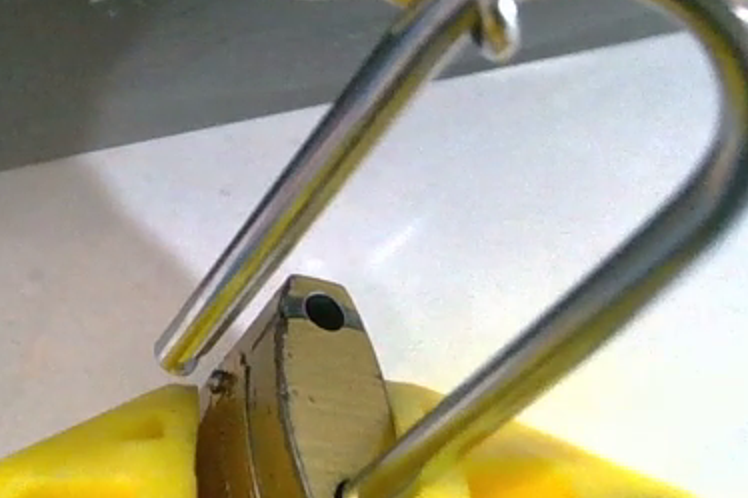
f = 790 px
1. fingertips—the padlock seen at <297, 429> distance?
0.9 inches
